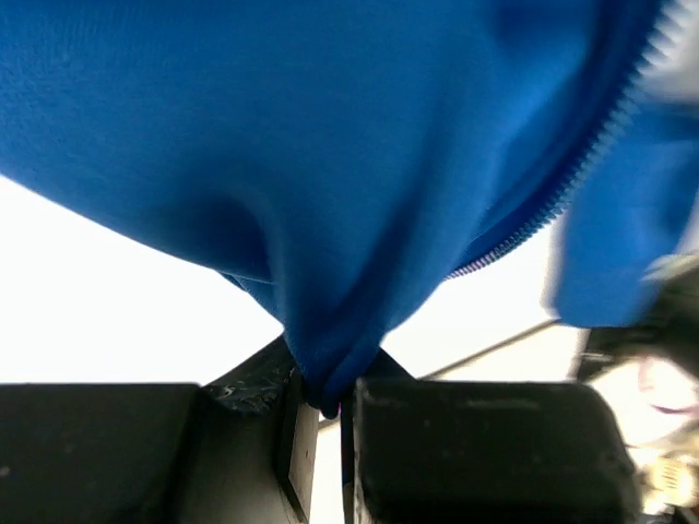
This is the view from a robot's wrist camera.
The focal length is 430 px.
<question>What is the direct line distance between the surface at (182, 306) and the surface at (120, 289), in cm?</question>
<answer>Roughly 3 centimeters in a straight line.</answer>
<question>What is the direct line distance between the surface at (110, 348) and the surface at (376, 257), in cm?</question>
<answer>Roughly 16 centimeters in a straight line.</answer>
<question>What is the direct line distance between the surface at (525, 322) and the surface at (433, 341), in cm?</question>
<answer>Roughly 9 centimeters in a straight line.</answer>
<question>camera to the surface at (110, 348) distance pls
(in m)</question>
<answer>0.20 meters.</answer>
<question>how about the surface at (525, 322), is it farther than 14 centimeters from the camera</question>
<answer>Yes</answer>
